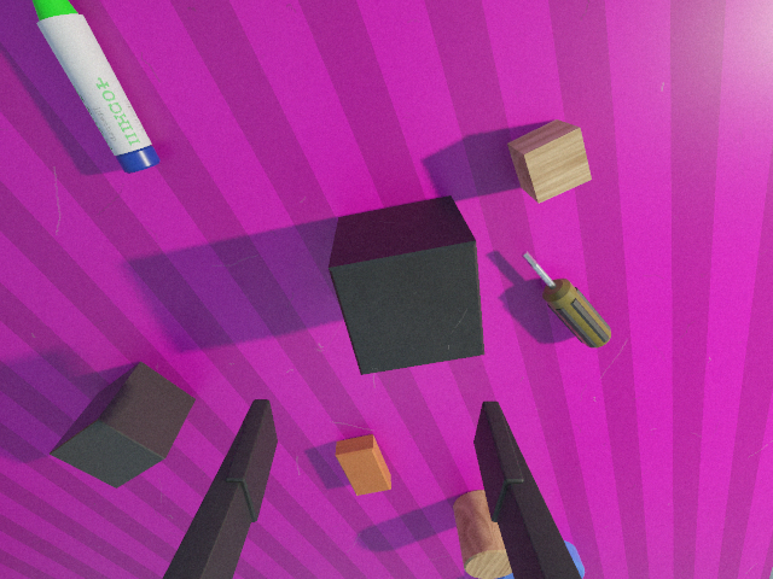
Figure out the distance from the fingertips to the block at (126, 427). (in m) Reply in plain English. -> The block at (126, 427) is located 0.17 metres from the end effector's fingertips.
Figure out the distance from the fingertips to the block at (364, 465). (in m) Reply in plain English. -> The block at (364, 465) is located 0.18 metres from the end effector's fingertips.
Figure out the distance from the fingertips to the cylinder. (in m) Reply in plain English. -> The cylinder is located 0.24 metres from the end effector's fingertips.
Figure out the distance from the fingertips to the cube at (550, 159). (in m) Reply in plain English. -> The cube at (550, 159) is located 0.13 metres from the end effector's fingertips.
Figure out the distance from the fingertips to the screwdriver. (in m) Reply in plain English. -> The screwdriver is located 0.14 metres from the end effector's fingertips.
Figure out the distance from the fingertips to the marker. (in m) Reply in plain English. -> The marker is located 0.18 metres from the end effector's fingertips.
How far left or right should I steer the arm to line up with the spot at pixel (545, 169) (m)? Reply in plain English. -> The lateral move that lines the hand up with the spot at pixel (545, 169) is 0.08 metres to the right.
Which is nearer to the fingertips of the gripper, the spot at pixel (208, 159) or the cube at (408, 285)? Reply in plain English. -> Weighing the spot at pixel (208, 159) against the cube at (408, 285), the one closer to the hand is the cube at (408, 285).
